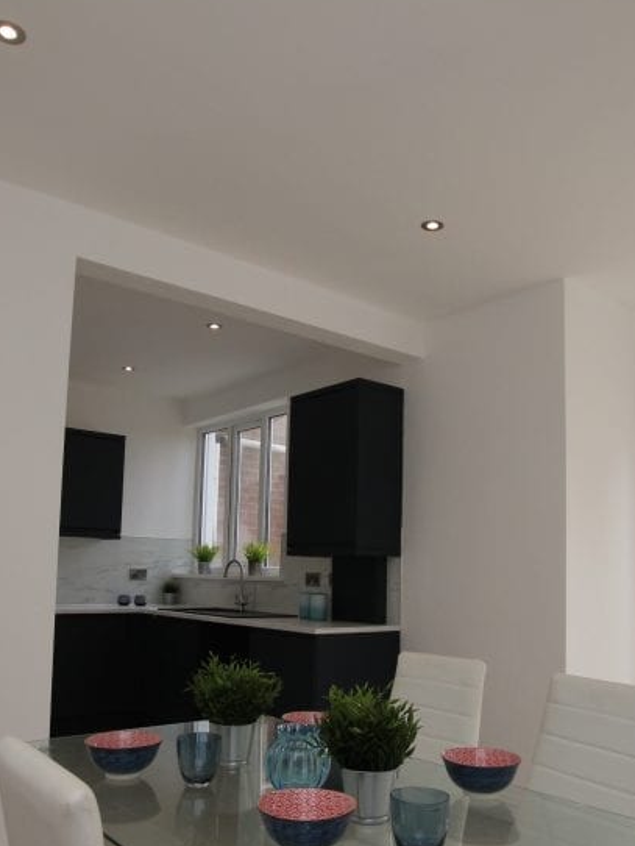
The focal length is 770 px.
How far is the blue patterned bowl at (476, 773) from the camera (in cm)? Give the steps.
Edge pixels: (442, 762), (520, 762)
Physical size ≈ 19.2 cm
Size in the image = 520 − 442 = 78 px
Distance from the camera = focal length × physical size / size in the image = 770 × 19.2 / 78 = 189.5 cm
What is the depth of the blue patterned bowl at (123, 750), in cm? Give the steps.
Edge pixels: (87, 749), (162, 741)
Physical size ≈ 20.0 cm
Size in the image = √((162 − 87)² + (749 − 741)²) = 75 px
Distance from the camera = focal length × physical size / size in the image = 770 × 20.0 / 75 = 205.3 cm
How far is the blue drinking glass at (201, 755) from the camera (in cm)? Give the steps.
Edge pixels: (199, 729), (199, 786)
Physical size ≈ 14.4 cm
Size in the image = 786 − 729 = 57 px
Distance from the camera = focal length × physical size / size in the image = 770 × 14.4 / 57 = 194.5 cm
